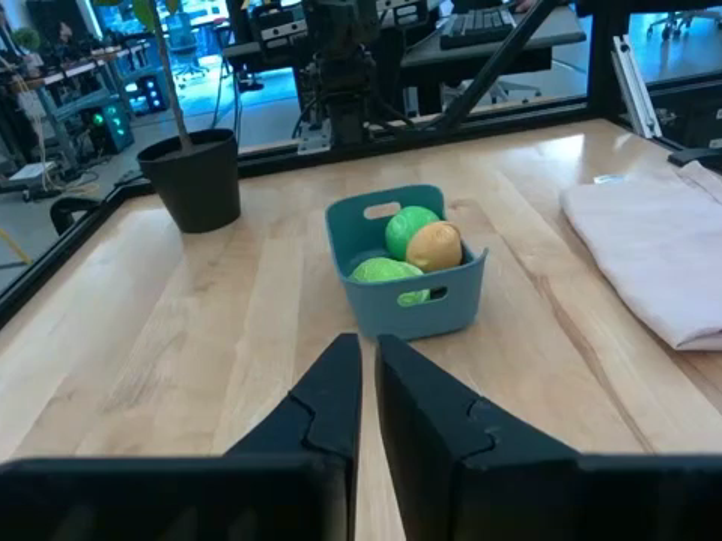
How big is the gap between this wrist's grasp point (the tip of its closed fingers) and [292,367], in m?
0.248

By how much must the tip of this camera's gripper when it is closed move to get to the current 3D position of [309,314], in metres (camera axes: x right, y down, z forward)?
(-0.046, 0.017, 0.292)

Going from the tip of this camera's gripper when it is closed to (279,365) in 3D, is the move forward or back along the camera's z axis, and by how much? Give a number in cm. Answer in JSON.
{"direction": "forward", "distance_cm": 24.1}

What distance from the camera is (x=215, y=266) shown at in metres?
0.504

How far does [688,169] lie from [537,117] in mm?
258

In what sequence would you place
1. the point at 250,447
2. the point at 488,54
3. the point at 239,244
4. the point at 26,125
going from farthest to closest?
1. the point at 26,125
2. the point at 488,54
3. the point at 239,244
4. the point at 250,447

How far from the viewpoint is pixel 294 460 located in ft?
0.118

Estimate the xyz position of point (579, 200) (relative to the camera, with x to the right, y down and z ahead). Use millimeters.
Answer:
(206, -66, 477)

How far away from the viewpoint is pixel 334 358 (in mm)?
92

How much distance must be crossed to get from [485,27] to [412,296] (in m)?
0.936

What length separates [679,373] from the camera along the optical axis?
295mm

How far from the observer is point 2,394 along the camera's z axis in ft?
1.193

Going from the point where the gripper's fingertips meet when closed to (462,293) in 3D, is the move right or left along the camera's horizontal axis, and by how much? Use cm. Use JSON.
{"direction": "right", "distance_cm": 6.4}

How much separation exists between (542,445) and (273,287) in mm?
402

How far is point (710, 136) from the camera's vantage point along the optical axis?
2.488 ft

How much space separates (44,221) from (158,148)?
3209mm

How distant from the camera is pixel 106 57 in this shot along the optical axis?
4479 mm

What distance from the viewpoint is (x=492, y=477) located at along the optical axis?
0.168 feet

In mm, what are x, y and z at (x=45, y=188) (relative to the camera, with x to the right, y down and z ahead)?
(-2502, -651, 3671)

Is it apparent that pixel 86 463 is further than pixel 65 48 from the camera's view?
No

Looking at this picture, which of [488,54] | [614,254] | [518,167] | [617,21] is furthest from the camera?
[488,54]

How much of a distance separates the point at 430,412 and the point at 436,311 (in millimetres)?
263

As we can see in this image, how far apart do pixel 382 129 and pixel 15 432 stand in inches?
25.31

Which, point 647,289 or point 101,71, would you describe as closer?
point 647,289

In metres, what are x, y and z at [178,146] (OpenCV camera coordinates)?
(-0.235, -0.159, 0.610)

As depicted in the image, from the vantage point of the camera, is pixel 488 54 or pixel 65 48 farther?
pixel 65 48

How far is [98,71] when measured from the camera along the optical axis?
458.6 centimetres
